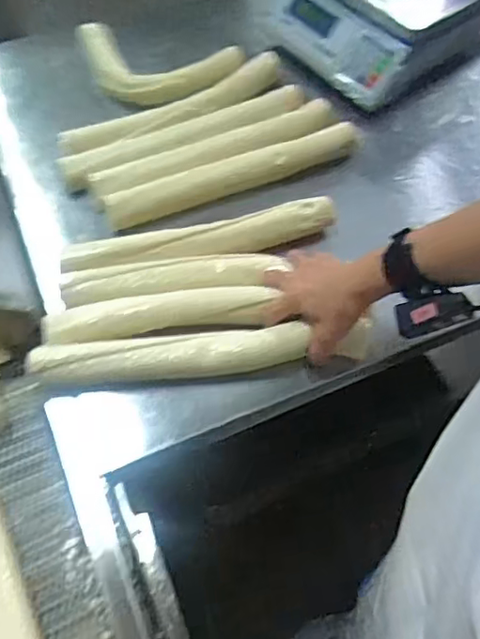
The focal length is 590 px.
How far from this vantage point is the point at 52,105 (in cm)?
94.4

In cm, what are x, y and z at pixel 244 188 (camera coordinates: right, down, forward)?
(0.7, -19.9, 88.6)

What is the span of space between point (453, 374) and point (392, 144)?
1.405 feet

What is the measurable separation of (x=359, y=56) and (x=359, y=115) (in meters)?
0.092

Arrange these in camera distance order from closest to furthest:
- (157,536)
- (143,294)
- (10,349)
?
(157,536)
(10,349)
(143,294)

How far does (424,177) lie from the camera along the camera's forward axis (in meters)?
0.882

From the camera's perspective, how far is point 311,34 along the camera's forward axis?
38.08 inches

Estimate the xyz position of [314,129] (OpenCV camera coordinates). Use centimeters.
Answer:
(11.7, -30.1, 91.7)

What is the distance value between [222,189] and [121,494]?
46.1 centimetres

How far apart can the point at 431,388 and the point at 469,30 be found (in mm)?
645

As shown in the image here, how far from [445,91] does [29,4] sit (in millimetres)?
2037

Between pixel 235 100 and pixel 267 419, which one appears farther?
pixel 235 100

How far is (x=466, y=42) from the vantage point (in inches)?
38.38

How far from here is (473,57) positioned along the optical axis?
1.013 m

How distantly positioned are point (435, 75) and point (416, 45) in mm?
88

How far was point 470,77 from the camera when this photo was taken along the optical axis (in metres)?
0.989

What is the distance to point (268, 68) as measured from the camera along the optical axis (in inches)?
38.16

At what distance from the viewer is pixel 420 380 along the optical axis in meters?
0.675

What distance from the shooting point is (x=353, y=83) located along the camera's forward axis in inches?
36.46

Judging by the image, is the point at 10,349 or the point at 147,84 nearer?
the point at 10,349

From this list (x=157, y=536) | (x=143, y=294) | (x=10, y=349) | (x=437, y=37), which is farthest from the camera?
(x=143, y=294)

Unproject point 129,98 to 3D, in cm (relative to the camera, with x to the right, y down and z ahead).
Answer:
(-17.8, -35.7, 94.5)

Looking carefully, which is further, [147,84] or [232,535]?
[147,84]
